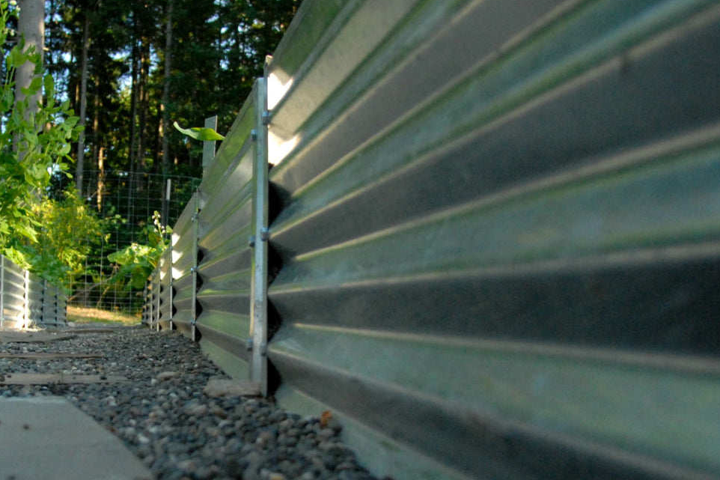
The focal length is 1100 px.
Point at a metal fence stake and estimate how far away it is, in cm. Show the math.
Pixel: (260, 238)
Opposite edges: (260, 78), (263, 394)
Apparent size = √((263 - 260)² + (394 - 78)²) = 316 px
Real size ≈ 42.0 cm
Distance = focal length · real size / apparent size = 1100 · 42.0 / 316 = 146.2 cm
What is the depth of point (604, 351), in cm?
108.1
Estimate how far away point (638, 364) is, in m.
1.068
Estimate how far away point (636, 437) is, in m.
1.061
